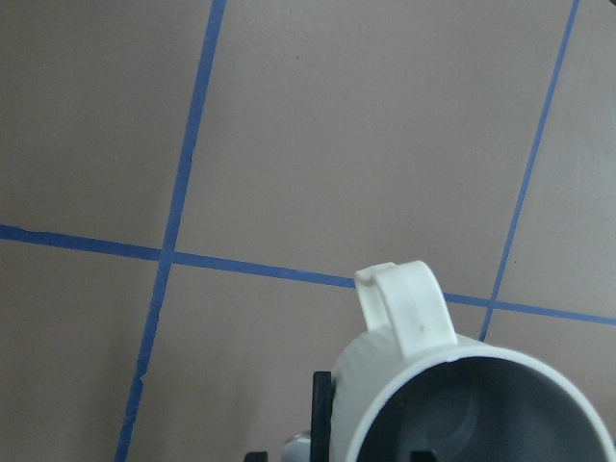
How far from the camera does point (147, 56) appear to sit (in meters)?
0.328

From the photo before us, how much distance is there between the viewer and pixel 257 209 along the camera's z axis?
387 mm

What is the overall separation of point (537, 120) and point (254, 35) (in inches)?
14.03

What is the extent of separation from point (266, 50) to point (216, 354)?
0.857 feet

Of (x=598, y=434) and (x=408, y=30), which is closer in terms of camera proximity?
(x=598, y=434)

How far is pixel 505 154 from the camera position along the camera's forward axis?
513mm

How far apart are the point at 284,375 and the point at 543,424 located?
282 mm

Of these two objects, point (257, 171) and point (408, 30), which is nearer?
point (257, 171)

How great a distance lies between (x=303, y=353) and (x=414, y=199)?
192 mm

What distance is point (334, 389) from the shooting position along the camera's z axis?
17.2 cm

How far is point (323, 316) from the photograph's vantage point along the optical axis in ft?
1.432

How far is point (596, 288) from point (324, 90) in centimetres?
51.3

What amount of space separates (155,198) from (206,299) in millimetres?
95

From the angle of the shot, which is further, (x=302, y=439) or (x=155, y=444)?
(x=155, y=444)

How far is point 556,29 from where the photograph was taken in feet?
1.694

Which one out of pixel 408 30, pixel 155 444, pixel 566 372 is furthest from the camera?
pixel 566 372

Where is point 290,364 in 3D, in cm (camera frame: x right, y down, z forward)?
(-1.7, 12.5, 42.8)

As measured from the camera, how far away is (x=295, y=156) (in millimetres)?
394

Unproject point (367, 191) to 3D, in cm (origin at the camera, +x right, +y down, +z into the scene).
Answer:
(5.7, -4.2, 43.6)

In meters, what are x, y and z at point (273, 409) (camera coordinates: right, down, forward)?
(-0.033, 0.168, 0.428)

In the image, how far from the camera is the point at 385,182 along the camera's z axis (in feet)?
1.455

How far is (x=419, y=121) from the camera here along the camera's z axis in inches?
17.71

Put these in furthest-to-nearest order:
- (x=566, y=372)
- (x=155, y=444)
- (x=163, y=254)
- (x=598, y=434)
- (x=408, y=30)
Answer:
1. (x=566, y=372)
2. (x=408, y=30)
3. (x=155, y=444)
4. (x=163, y=254)
5. (x=598, y=434)
